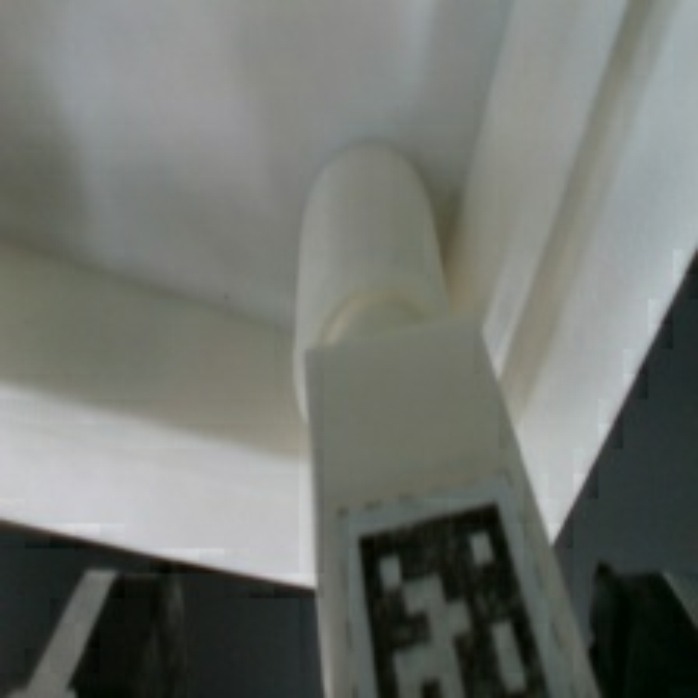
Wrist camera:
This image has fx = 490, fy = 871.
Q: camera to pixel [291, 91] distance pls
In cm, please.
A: 10.7 centimetres.
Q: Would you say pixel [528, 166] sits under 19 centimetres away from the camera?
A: yep
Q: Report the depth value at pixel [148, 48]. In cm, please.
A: Estimated at 10.2 centimetres.
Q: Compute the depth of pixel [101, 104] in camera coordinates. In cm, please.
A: I'd estimate 10.6 centimetres.
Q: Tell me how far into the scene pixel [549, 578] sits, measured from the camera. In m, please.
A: Pixel [549, 578] sits about 0.066 metres away.
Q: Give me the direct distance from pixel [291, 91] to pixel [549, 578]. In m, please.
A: Estimated: 0.075 metres.
